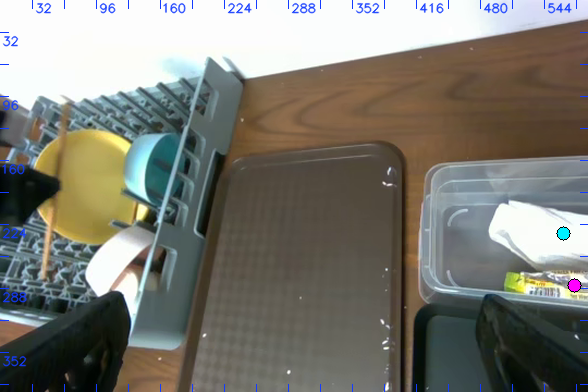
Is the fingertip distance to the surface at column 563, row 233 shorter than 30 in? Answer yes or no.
Yes.
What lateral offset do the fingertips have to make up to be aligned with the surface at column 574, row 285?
10.4 in right, more or less.
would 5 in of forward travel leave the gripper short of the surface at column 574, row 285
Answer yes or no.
Yes.
